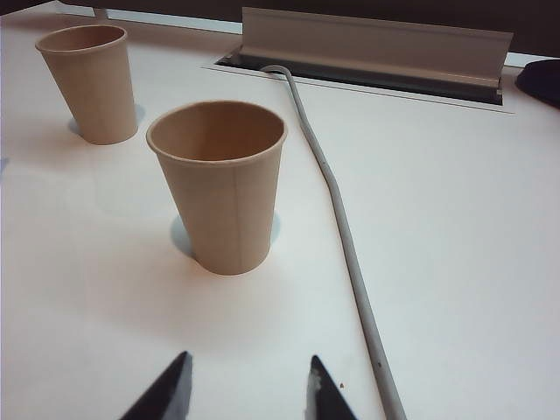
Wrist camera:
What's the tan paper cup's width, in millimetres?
~65mm
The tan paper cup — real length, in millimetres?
~108mm
